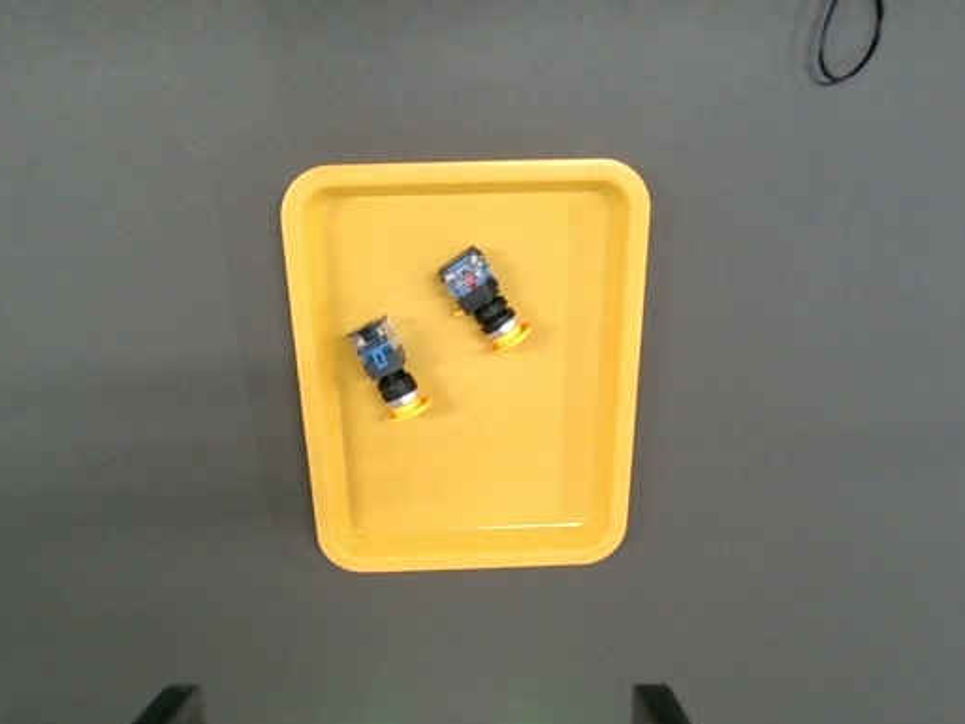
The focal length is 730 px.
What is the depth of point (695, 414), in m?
0.618
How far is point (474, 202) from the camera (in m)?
0.544
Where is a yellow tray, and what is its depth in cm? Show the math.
Position in the image: (512, 471)
Endpoints: (465, 164), (474, 566)
Span in pixels = √((474 - 465)² + (566 - 164)²) = 402 px
Real span ≈ 33.1 cm
Depth = focal length · real span / span in pixels = 730 · 33.1 / 402 = 60.1 cm
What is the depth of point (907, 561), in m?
0.683
